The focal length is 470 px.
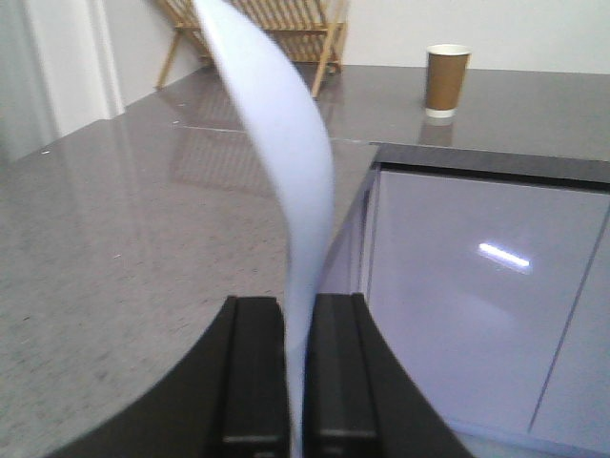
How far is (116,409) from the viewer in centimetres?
39.9

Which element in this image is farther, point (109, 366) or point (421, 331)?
point (421, 331)

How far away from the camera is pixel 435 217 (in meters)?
0.921

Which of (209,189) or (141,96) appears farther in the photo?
(141,96)

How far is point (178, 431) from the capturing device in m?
0.067

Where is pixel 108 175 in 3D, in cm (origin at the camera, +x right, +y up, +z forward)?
(-31.6, 5.6, 80.4)

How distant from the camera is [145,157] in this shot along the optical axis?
866mm

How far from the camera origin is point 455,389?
3.670ft

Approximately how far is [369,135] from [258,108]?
83.0 cm

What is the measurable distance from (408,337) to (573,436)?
1.441 ft

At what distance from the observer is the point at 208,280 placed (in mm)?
554

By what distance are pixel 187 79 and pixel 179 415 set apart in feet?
4.361

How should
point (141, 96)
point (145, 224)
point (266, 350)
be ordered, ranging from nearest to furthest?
1. point (266, 350)
2. point (145, 224)
3. point (141, 96)

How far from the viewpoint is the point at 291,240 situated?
106 millimetres

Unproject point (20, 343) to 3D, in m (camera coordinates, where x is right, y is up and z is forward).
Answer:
(-0.268, -0.132, 0.465)

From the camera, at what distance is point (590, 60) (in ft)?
4.069

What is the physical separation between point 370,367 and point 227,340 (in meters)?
0.028

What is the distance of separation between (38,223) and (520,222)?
80.5 centimetres

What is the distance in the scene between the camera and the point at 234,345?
0.095 m

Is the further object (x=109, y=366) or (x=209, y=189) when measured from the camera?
(x=209, y=189)

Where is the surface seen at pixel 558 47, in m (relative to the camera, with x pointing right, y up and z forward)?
(0.693, 0.423, 1.248)

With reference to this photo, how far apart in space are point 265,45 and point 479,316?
39.90 inches

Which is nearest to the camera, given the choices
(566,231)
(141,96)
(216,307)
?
(216,307)
